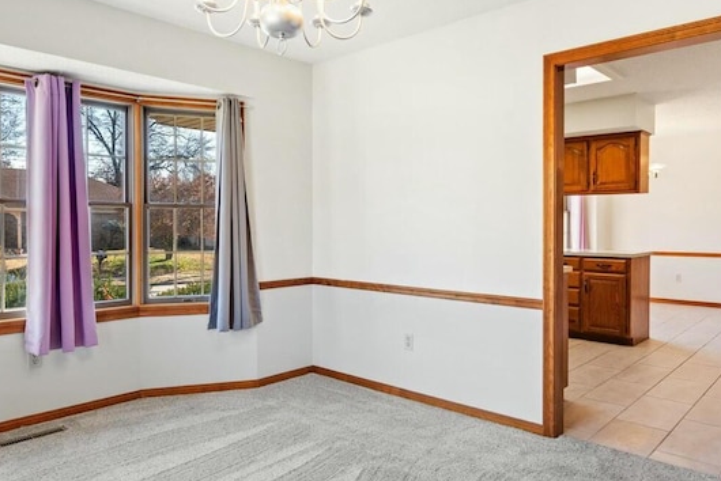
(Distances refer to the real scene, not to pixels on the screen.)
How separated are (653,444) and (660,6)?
2.42 metres

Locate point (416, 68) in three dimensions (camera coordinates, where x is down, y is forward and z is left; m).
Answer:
(-1.23, 3.91, -0.40)

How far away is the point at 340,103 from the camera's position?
175 inches

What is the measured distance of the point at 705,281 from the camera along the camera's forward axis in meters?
8.61

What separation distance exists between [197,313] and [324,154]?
5.33ft

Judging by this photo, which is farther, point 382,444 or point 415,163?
point 415,163

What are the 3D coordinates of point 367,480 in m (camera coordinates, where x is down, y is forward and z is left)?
(1.19, 2.71, -0.04)

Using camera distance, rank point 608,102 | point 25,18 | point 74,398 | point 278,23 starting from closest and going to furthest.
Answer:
point 278,23, point 25,18, point 74,398, point 608,102

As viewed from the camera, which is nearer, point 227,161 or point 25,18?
point 25,18

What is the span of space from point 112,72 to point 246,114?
1016 millimetres

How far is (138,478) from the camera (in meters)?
2.74

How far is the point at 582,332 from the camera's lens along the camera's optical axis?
5.99 meters

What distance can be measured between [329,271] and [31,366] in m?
2.18

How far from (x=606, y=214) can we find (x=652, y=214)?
0.72 meters

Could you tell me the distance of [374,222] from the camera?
13.9ft

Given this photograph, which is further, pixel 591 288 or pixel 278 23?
pixel 591 288

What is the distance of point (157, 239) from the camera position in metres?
4.14

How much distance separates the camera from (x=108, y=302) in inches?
155

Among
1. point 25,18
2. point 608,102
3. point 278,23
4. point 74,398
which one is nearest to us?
point 278,23

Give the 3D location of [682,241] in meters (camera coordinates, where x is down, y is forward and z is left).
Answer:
(0.01, 8.86, -5.24)

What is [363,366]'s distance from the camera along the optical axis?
169 inches

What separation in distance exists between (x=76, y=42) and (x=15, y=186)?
3.26 feet

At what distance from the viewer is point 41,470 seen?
2.84 meters
